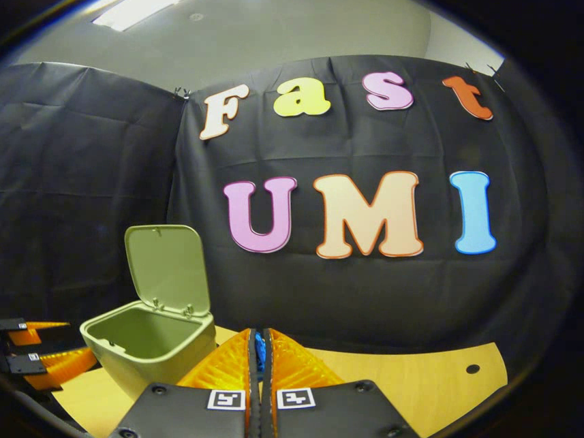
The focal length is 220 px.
> Distance from camera to the spot at pixel (125,206) minus distance to the spot at pixel (187,270): what is it in millimetres? Just the number.
451
> What's the z-distance of the spot at pixel (118,276) from the camera in millimetres? Just the number.
727
> Is the spot at pixel (135,147) nearer than 360 mm to the camera or not? Return a boolean.
false
> What's the depth to the spot at pixel (398,152) in millimetres? Just the number.
681
